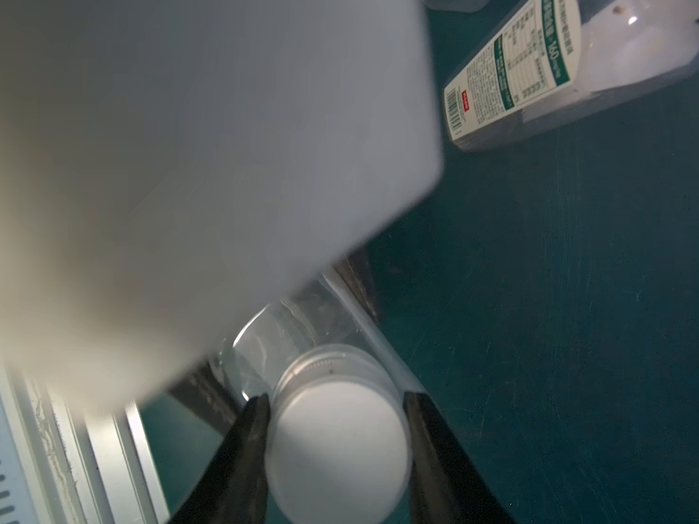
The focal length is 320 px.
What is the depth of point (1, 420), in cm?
23.5
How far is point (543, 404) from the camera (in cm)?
26.5
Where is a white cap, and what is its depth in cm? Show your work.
Location: (340, 444)
Opposite edges: (267, 440), (409, 440)
Size in the image = 409 - 267 = 142 px
Real size ≈ 3.6 cm
Distance = focal length · real size / size in the image = 320 · 3.6 / 142 = 8.1 cm
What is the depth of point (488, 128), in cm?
20.7
